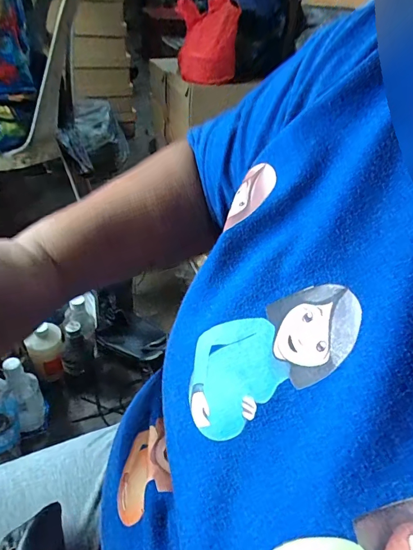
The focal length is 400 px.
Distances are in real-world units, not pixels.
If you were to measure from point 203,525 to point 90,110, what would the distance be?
5.712 feet

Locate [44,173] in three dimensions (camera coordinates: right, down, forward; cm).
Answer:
(-58.5, -36.4, 146.5)

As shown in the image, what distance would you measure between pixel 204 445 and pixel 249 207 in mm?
122

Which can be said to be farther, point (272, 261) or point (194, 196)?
point (194, 196)

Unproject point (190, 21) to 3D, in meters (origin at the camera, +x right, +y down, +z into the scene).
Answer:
(-0.039, -0.632, 1.019)

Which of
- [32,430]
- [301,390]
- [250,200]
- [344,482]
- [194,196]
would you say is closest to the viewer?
[344,482]

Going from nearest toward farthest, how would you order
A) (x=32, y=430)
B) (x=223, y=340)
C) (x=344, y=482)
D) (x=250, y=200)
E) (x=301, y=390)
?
1. (x=344, y=482)
2. (x=301, y=390)
3. (x=223, y=340)
4. (x=250, y=200)
5. (x=32, y=430)

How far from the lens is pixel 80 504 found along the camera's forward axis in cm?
34.2

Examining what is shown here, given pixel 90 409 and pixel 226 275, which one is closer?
pixel 226 275

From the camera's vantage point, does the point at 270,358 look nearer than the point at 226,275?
Yes

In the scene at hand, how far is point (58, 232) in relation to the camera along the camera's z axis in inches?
10.46

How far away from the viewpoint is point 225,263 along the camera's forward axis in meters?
0.216

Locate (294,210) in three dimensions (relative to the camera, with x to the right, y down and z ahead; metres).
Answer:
(0.045, -0.032, 0.204)

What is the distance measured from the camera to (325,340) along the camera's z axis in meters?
0.174

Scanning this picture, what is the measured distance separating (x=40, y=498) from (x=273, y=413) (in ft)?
0.912

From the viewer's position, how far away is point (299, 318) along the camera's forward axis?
0.185m

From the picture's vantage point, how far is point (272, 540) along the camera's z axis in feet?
0.486

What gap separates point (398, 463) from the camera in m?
0.136

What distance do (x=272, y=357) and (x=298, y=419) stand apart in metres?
0.029

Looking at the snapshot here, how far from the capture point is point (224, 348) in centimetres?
19.4

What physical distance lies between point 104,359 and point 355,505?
86.8 cm

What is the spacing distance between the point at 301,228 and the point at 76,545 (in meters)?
0.316

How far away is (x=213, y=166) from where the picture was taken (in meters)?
0.320
